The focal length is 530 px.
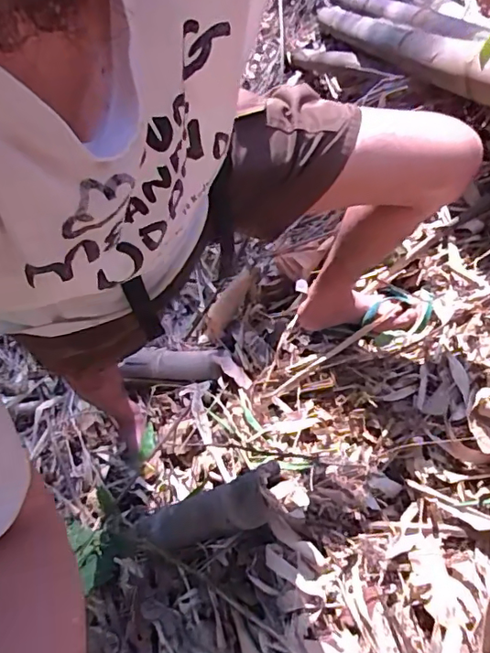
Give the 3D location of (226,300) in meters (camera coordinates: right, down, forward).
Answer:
(-0.042, -0.060, 1.215)

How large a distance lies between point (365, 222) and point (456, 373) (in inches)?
10.72

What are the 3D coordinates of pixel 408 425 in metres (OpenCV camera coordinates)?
(0.256, 0.156, 0.834)

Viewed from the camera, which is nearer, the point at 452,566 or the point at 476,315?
the point at 452,566

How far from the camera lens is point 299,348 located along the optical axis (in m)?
1.177

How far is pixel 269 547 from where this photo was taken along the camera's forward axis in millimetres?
761

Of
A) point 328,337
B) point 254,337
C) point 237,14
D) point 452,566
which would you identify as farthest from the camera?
point 254,337

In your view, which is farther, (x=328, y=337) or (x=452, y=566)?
(x=328, y=337)

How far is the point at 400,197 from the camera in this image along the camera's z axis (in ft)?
2.381

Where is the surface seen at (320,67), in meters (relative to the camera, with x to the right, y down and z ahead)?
(0.247, -0.855, 1.749)

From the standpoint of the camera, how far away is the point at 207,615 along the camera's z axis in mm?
848

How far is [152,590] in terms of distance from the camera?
920mm

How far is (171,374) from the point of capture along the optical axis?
4.244 feet

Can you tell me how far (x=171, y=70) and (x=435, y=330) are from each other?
73.3cm

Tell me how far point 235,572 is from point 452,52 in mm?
972

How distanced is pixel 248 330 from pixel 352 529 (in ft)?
1.801

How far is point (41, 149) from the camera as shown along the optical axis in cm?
23.2

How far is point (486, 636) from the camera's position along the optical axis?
58.3 centimetres

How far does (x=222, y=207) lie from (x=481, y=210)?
0.617 m

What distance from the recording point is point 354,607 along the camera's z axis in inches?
27.08

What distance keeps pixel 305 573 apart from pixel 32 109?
68.7 centimetres

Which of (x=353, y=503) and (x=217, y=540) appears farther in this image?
(x=217, y=540)

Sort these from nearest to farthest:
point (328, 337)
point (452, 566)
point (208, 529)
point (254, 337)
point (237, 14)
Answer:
point (237, 14)
point (452, 566)
point (208, 529)
point (328, 337)
point (254, 337)
